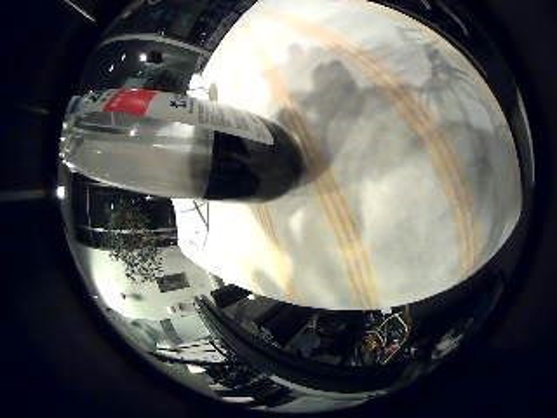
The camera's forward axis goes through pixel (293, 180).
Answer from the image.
Check whether the distance from the camera to the spot at pixel (286,96) is below 0.25 m. Answer yes or no. Answer: Yes
Check whether the distance from the camera to the spot at pixel (362,148) is below 0.099 m. Answer yes or no. Answer: Yes
Check whether the distance from the camera to the spot at pixel (317,185) is below 0.043 m. Answer yes or no. Answer: No
Check whether the distance from the camera to the spot at pixel (335,96) is below 0.2 m. Answer yes or no. Answer: Yes
Check whether the distance from the camera to the spot at pixel (263,103) is below 0.2 m. Answer yes or no. Answer: Yes
